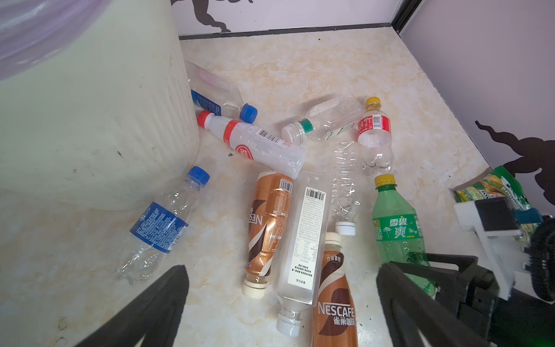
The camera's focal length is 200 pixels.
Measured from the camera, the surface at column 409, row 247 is 279 millimetres away.
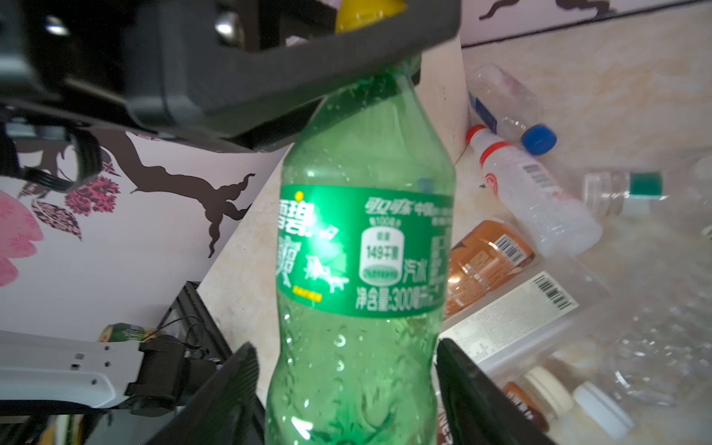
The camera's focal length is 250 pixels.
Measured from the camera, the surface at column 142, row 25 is 54 millimetres away.
